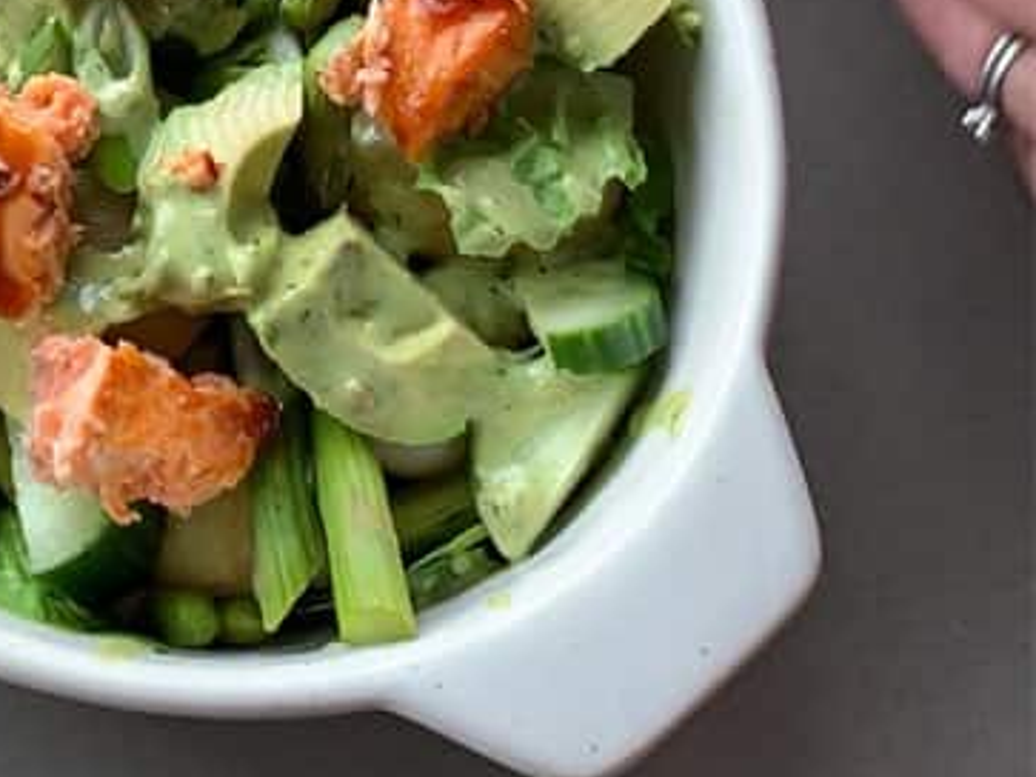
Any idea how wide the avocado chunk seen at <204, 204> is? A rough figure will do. around 3 cm
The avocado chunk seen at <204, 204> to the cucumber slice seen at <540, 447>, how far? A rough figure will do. around 7 cm
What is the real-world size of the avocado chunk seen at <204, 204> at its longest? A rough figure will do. around 5 cm
